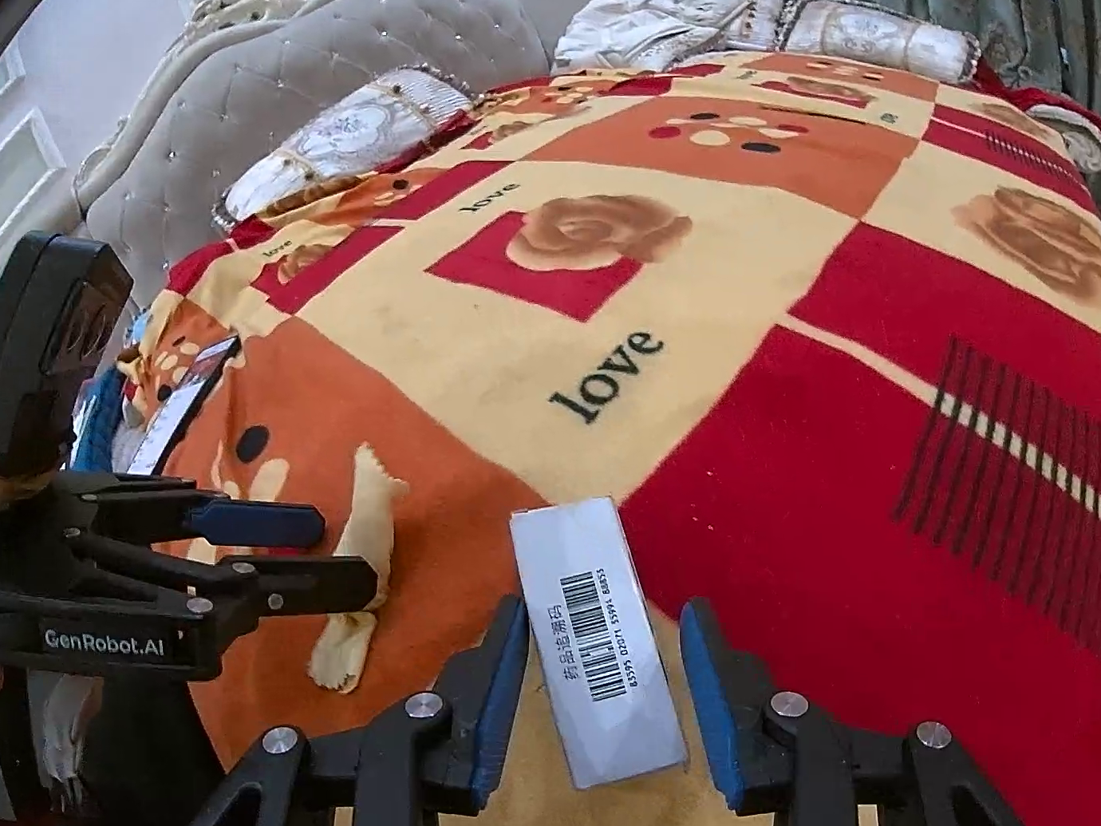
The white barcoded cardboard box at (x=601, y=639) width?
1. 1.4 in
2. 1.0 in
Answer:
2. 1.0 in
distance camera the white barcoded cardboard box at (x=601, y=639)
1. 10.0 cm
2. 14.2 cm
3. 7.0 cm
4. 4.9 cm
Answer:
1. 10.0 cm
